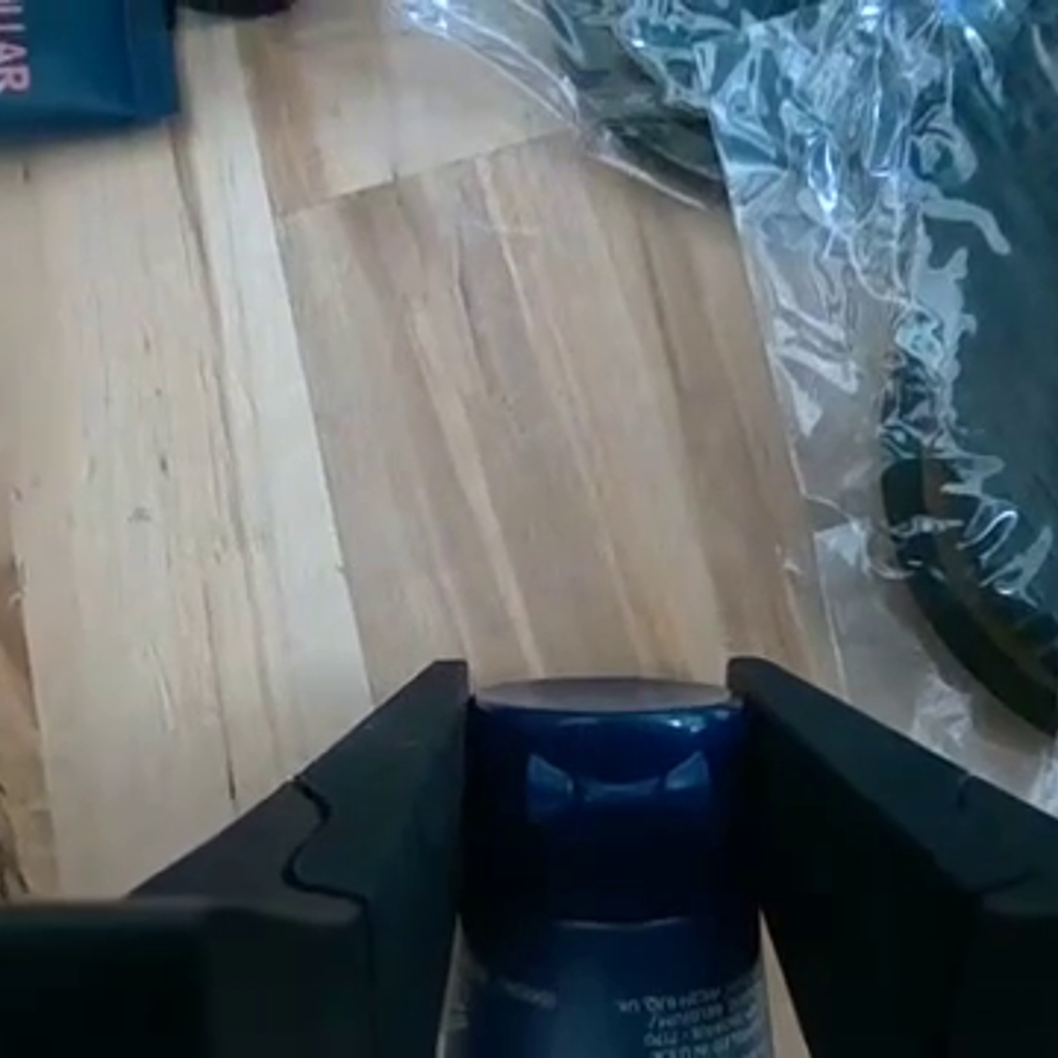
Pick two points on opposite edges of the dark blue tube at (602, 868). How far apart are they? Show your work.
Real size ≈ 2.5 cm
Edge pixels: (465, 868), (739, 868)
Size in the image = 739 − 465 = 274 px
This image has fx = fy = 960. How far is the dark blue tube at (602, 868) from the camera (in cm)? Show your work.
Depth = focal length × real size ÷ size in the image = 960 × 2.5 ÷ 274 = 8.8 cm
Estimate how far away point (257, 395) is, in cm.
12.5
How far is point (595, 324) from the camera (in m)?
0.122
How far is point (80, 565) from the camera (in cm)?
12.4
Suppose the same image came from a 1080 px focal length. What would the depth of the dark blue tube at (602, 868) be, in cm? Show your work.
Depth = focal length × real size ÷ size in the image = 1080 × 2.5 ÷ 274 = 9.9 cm
